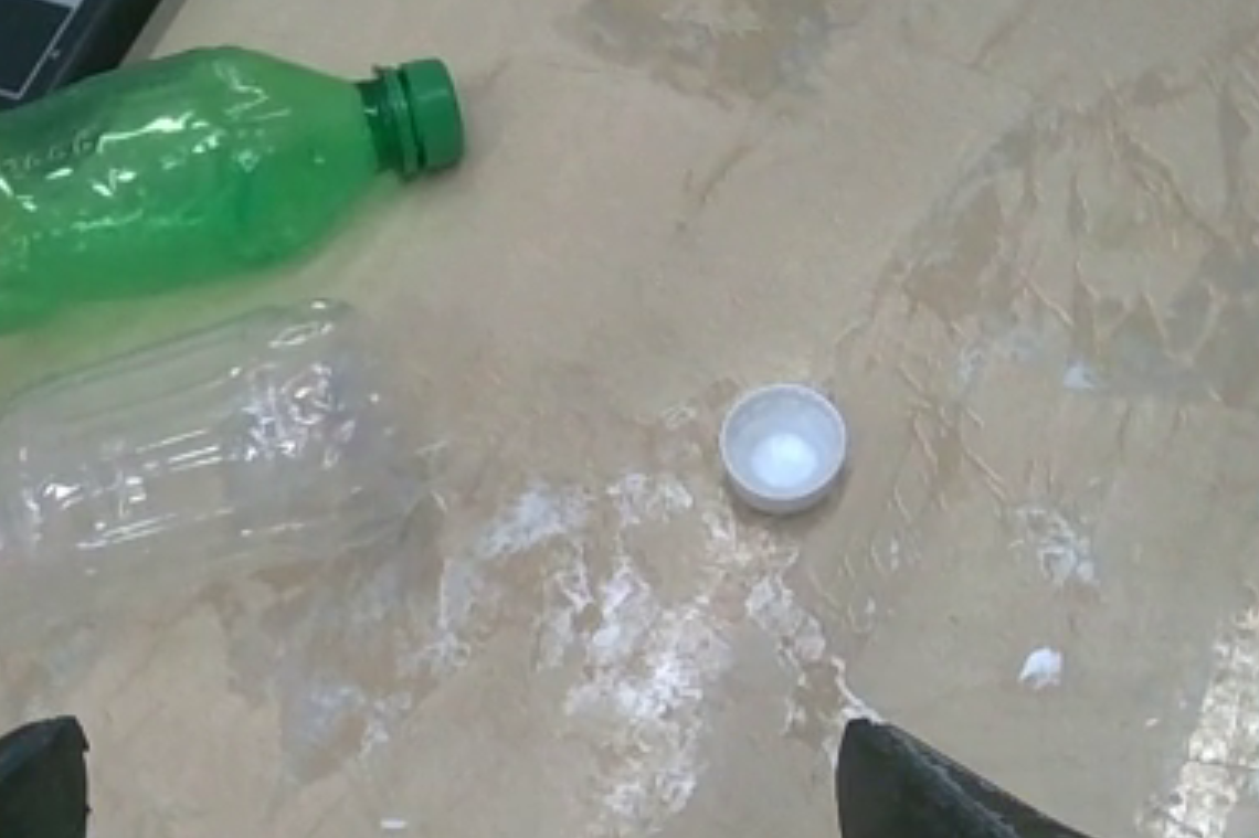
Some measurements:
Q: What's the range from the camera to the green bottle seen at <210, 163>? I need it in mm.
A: 343 mm
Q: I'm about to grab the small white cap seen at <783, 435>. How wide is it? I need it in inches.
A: 1.2 in
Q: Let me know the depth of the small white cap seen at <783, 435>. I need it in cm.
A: 32.7 cm
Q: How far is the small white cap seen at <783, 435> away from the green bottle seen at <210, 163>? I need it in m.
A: 0.167 m
